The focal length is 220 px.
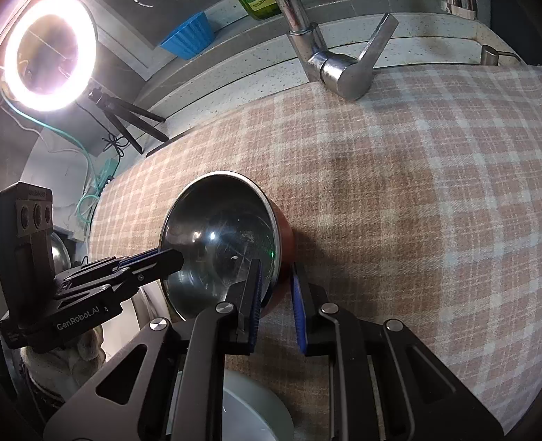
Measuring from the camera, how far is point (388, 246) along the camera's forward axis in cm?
13.7

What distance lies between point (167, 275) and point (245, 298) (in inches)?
3.62

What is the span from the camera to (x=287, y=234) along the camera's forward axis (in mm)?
123

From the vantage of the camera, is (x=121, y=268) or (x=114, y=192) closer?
(x=121, y=268)

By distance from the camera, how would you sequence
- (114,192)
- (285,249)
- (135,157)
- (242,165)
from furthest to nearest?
(135,157)
(114,192)
(242,165)
(285,249)

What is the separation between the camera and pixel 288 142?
0.202m

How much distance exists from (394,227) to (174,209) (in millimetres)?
170

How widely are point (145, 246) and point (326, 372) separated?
26.6cm

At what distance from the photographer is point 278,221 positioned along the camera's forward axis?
0.117 m

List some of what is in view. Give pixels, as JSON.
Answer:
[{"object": "ring light", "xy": [46, 51]}]

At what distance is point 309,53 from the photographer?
17.2cm

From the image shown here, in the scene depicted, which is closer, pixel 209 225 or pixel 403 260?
pixel 403 260

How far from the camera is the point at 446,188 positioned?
0.124 meters

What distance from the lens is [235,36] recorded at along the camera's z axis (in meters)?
0.266

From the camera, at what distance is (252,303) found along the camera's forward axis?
0.083 metres

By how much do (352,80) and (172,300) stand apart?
0.787ft

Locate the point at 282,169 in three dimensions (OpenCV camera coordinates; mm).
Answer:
(10, -47, 195)

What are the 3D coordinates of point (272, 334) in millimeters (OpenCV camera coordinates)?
(1, 92, 157)
